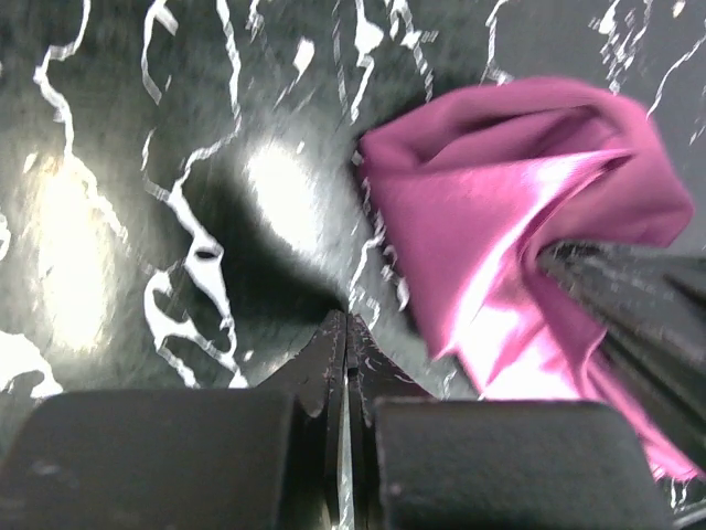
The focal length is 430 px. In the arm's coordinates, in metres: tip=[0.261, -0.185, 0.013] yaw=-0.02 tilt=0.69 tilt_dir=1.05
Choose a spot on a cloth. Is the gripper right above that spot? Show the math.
Cloth: pixel (491, 173)
Spot straight below the gripper: (343, 318)
Gap right in the picture ≈ 0.033 m
Gap up in the picture ≈ 0.053 m
Picture right, in the arm's axes = (cos(yaw), sin(yaw)) = (cos(-0.02), sin(-0.02)) = (1.000, -0.020)
Picture up, in the arm's axes = (-sin(yaw), cos(yaw)) = (0.020, 1.000)
Move = gap right · picture right + gap up · picture up = 0.033 · (1.000, -0.020) + 0.053 · (0.020, 1.000) = (0.034, 0.052) m
New position = tip + move = (0.261, -0.185) + (0.034, 0.052) = (0.295, -0.133) m
Length of the move = √(0.034² + 0.052²) = 0.062 m
Lined up (within 0.02 m)? 0.062 ≥ 0.02, so no
